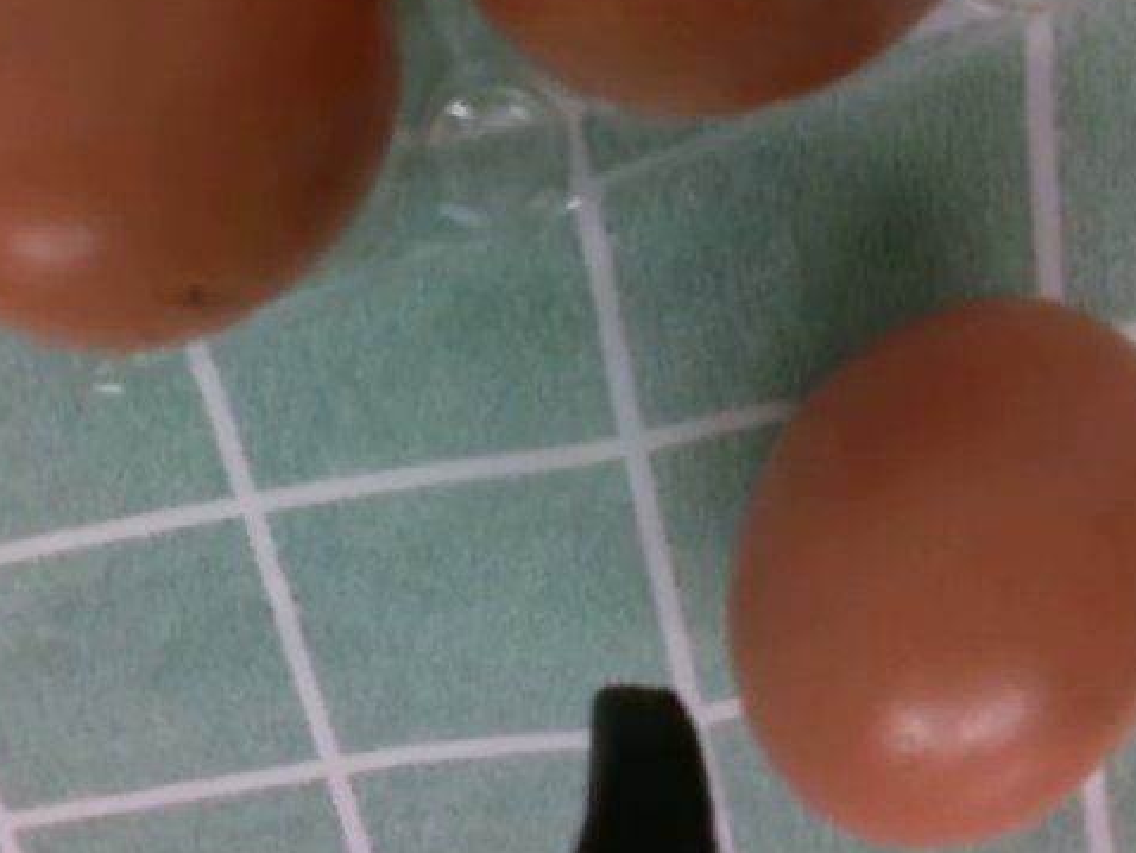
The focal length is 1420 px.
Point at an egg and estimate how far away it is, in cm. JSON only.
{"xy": [961, 585], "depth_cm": 14.7}
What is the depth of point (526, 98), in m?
0.169
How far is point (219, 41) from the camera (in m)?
0.125
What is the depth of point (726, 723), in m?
0.210
